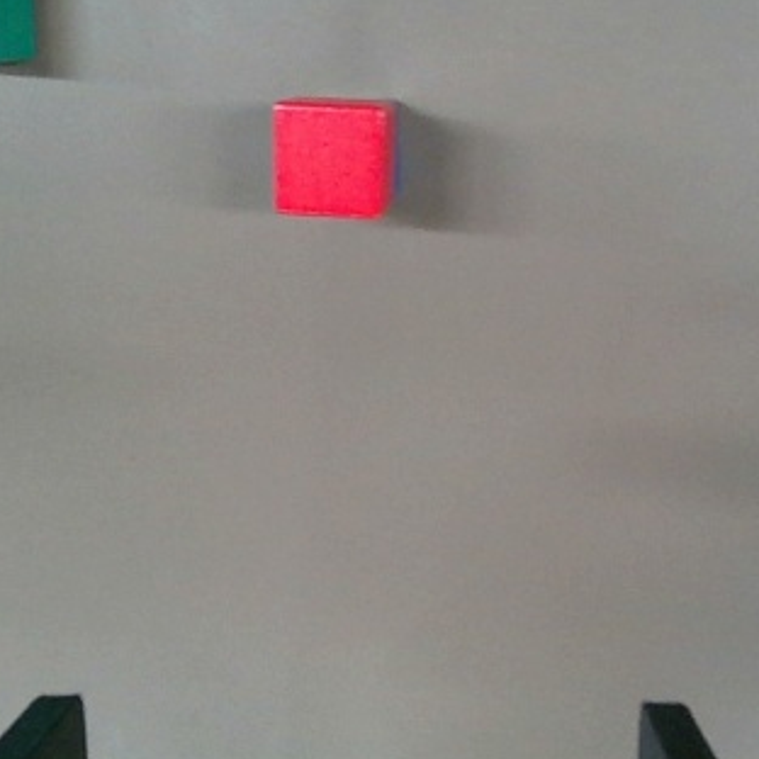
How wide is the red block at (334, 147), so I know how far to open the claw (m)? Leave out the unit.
0.057
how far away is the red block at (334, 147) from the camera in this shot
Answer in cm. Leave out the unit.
43.9
